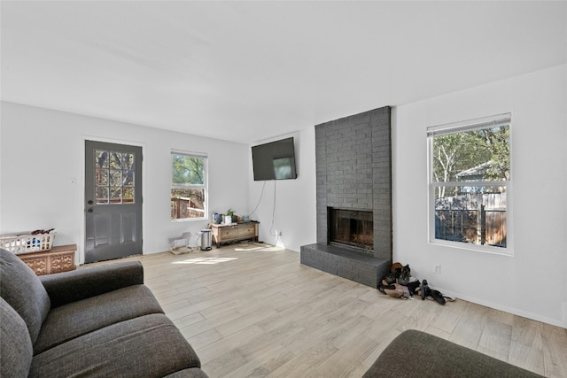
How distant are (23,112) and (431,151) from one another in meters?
5.46

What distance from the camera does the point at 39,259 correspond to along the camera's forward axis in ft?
10.5

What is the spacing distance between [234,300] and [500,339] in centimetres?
239

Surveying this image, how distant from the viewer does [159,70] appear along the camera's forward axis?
2365 millimetres

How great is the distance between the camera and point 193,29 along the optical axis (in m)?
1.77

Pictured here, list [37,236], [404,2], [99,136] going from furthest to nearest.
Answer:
[99,136] → [37,236] → [404,2]

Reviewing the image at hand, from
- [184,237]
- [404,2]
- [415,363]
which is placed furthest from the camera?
[184,237]

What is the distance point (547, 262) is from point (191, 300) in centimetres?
349

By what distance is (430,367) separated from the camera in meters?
1.02

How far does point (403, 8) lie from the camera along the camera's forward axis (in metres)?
1.57

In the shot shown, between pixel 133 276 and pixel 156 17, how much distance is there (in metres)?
1.89

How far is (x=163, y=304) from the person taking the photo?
2.60m

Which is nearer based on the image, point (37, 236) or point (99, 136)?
point (37, 236)

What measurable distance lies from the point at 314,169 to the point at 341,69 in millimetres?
2274

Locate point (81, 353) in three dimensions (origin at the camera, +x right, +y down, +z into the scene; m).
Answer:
(-0.92, 0.75, 1.13)

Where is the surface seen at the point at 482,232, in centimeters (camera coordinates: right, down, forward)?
(219, 48, 273)

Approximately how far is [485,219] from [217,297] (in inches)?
121

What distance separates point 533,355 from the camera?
1826mm

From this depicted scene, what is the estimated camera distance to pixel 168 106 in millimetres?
3393

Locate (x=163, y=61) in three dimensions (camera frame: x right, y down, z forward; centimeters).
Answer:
(-107, -113, 220)

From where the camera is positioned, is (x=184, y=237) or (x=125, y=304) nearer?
(x=125, y=304)

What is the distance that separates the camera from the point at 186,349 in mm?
1187

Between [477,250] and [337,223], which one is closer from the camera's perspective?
[477,250]
